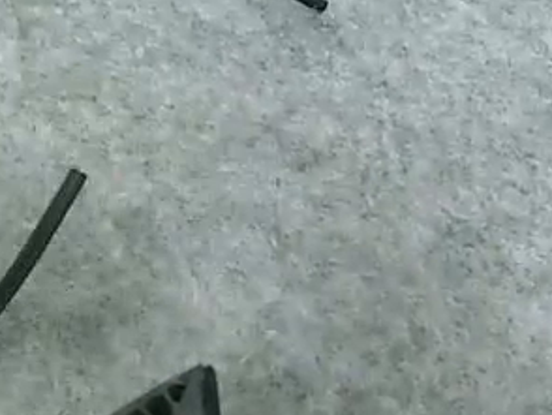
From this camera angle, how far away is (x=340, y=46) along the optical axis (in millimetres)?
237

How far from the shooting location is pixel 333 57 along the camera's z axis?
9.19 inches

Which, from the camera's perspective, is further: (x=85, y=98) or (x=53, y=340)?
(x=85, y=98)

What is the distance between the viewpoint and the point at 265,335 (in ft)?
0.605

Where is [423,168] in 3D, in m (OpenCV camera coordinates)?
(0.038, -0.010, 0.221)

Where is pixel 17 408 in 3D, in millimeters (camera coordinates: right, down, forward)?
(-50, 39, 163)

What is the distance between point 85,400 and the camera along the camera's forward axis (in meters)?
0.167

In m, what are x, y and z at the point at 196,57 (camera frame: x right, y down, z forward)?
(-0.020, -0.038, 0.221)

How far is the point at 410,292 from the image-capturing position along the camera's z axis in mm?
199

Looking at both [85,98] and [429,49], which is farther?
[429,49]

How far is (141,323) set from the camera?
0.585 feet

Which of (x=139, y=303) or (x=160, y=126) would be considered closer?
(x=139, y=303)

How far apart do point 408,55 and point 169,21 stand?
0.221 feet

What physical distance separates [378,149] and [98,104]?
0.234ft

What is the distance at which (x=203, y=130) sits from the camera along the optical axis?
0.209 metres

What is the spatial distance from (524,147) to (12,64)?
0.135m

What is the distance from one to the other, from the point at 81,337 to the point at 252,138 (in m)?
0.068

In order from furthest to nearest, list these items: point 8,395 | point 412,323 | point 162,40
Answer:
point 162,40, point 412,323, point 8,395

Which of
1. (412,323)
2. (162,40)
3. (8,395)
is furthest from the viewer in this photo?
(162,40)

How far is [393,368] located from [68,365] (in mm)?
71

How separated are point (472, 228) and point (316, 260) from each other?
0.044 metres

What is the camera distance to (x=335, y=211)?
20.7cm

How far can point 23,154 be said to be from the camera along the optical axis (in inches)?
7.59
